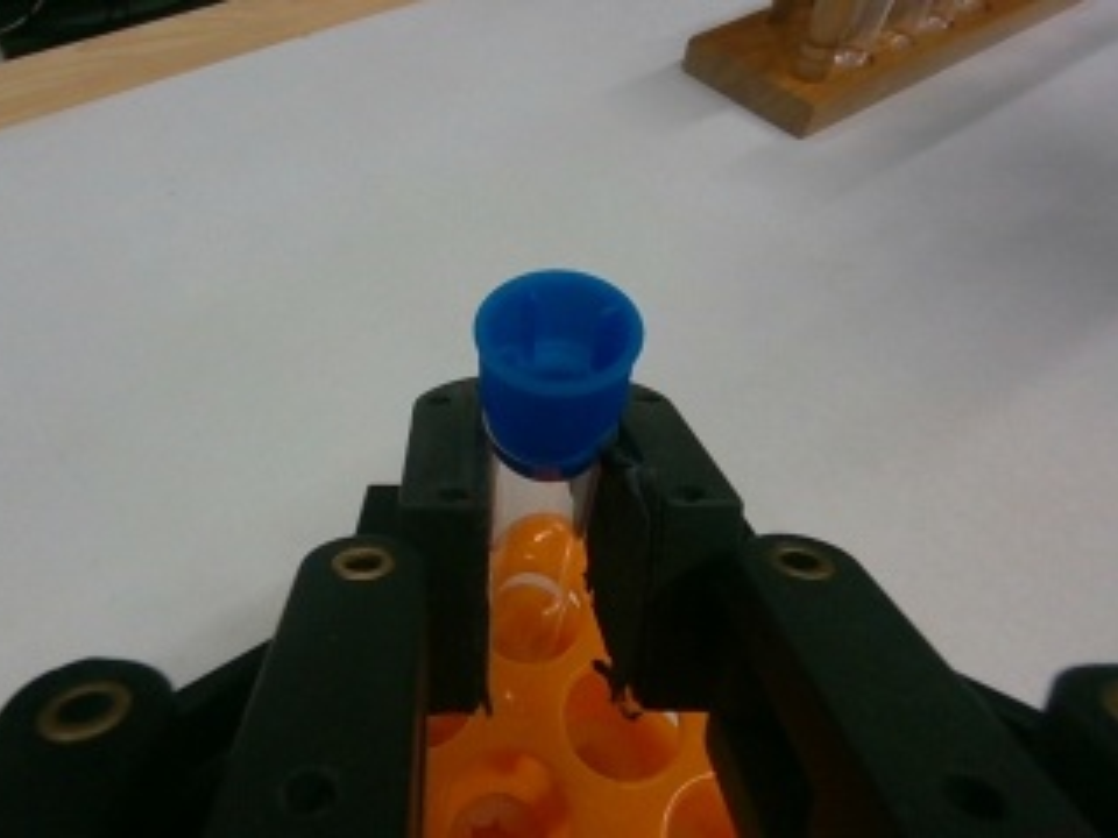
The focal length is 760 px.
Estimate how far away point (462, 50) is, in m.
0.34
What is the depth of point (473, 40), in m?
0.35
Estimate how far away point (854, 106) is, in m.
0.32
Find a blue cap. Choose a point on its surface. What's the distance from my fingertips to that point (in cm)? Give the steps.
Where the fingertips would meet: at (529, 471), depth ≈ 11.4 cm
Blue cap: at (560, 329), depth ≈ 6.9 cm
Forward = object depth - fingertip depth = 6.9 - 11.4 = -4.5 cm
Right of the fingertips ≈ -0.1 cm
Down from the fingertips ≈ -1.6 cm
Distance = √(forward² + right² + down²) = √((-4.5)² + (-0.1)² + (-1.6)²) = 4.8 cm
